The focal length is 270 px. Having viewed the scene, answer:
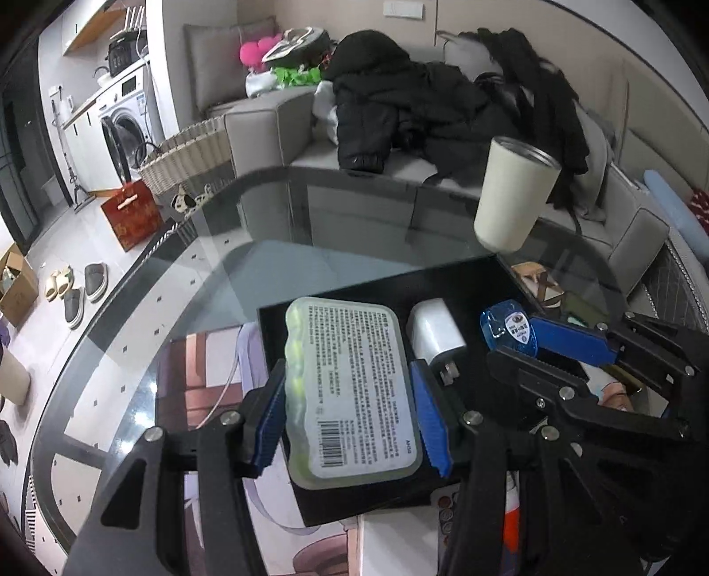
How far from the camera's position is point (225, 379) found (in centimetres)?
19.4

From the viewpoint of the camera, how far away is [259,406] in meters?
0.083

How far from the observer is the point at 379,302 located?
0.177 metres

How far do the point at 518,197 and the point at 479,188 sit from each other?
425 mm

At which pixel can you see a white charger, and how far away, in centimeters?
[432,334], 17.6 centimeters

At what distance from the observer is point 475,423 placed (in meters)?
0.073

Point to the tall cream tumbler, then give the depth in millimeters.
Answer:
(514, 195), 234 millimeters

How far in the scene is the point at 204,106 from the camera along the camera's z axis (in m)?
0.899

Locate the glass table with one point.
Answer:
(309, 221)

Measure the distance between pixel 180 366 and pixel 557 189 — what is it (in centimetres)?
85.6

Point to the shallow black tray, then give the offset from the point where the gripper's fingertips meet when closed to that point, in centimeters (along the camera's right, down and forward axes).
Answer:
[384, 291], offset (2.0, -3.7, 4.1)

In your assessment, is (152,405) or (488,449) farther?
(152,405)

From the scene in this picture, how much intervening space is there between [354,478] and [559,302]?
0.977 feet

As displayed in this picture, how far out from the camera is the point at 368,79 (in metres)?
0.684

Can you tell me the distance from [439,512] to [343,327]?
0.144 metres

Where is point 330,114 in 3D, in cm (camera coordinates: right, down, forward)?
(-6.9, -56.2, 71.1)

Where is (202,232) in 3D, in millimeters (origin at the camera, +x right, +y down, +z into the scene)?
(-213, -89, 339)

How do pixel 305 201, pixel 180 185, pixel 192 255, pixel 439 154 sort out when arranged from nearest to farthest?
pixel 192 255 → pixel 305 201 → pixel 439 154 → pixel 180 185

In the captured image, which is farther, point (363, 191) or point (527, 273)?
point (363, 191)

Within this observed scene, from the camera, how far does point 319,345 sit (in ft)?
0.345

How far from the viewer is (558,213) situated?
0.569m
